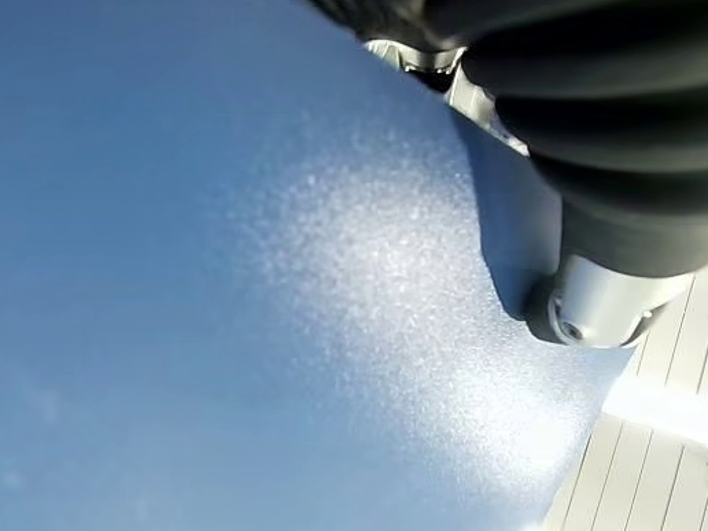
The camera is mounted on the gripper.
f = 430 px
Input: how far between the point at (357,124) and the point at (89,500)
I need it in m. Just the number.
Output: 0.090
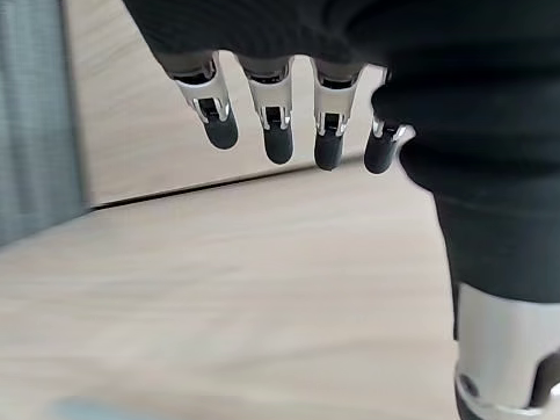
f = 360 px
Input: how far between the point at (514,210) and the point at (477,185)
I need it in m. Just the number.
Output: 0.007
